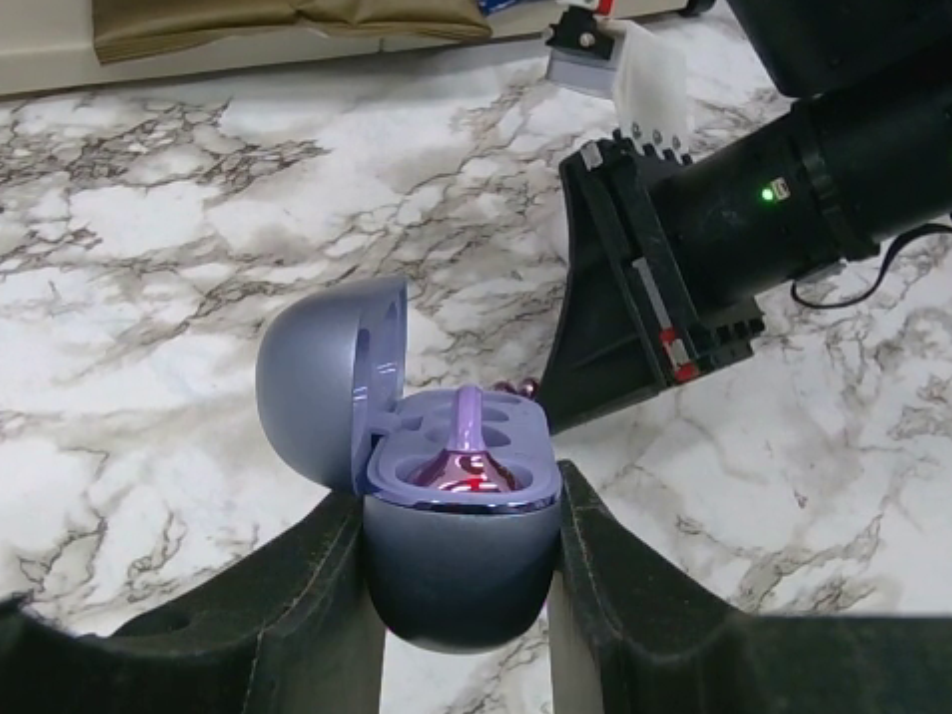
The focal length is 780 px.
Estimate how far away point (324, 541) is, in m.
0.103
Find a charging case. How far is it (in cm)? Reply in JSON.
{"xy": [462, 565], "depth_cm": 9.4}
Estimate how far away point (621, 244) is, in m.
0.293
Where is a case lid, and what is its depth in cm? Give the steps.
Position in the image: (332, 352)
Opposite edges: (331, 288), (331, 489)
Apparent size = 489 − 288 = 201 px
Physical size ≈ 3.5 cm
Depth = focal length × physical size ÷ apparent size = 780 × 3.5 ÷ 201 = 13.6 cm
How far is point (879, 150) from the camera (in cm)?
24.4
